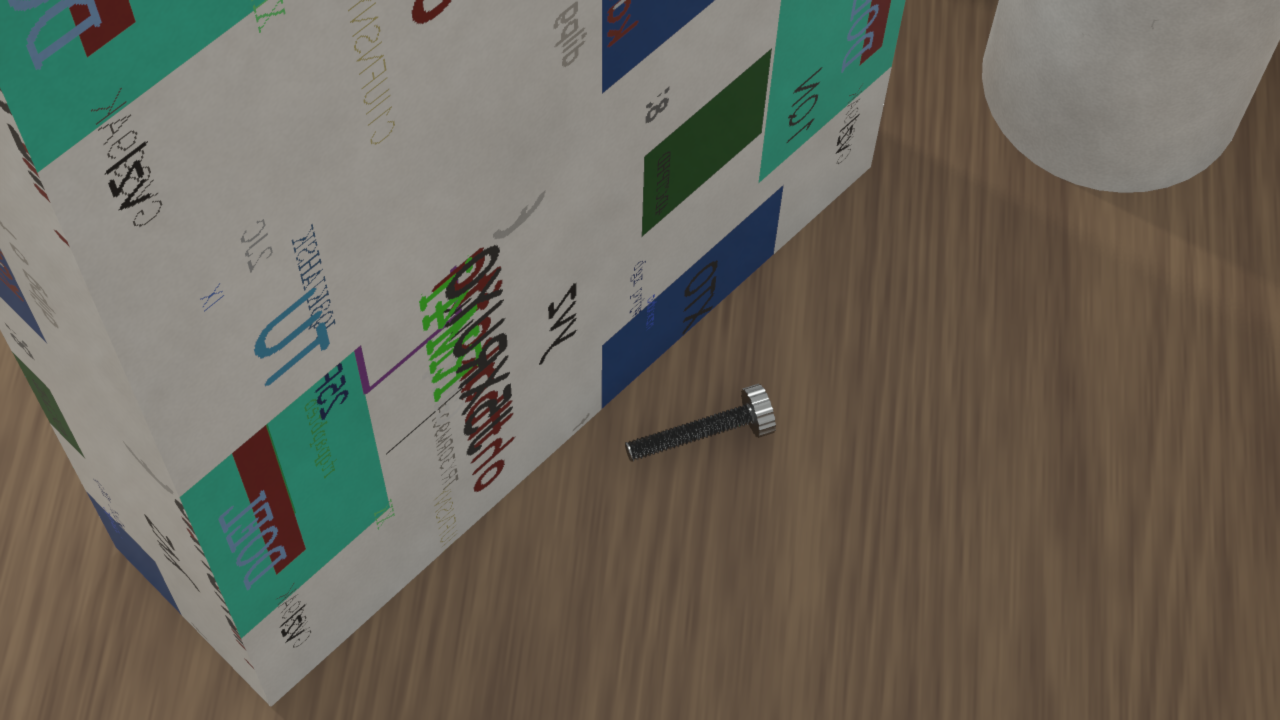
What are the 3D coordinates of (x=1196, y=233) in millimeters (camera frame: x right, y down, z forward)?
(138, -31, 522)

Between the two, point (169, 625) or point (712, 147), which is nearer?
point (712, 147)

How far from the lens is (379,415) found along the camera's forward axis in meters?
0.401

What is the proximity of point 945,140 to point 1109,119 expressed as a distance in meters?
0.047

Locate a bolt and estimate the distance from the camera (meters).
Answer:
(699, 429), 0.486 meters

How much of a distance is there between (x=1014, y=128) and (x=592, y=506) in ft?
0.478

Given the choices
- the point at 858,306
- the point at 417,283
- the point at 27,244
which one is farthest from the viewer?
the point at 858,306

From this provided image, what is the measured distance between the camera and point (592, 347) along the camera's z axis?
464 mm

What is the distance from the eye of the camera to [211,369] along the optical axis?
0.339m

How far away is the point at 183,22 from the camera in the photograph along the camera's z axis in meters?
0.272

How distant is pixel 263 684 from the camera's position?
448mm

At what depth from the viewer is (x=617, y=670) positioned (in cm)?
46.7

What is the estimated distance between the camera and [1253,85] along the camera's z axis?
505 millimetres

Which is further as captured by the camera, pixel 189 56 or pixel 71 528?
pixel 71 528

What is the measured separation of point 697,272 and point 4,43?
25.1cm

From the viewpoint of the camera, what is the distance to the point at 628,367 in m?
0.490

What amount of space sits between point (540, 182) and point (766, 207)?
0.371ft

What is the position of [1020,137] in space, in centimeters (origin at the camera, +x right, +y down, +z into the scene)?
(9.5, -5.6, 52.8)
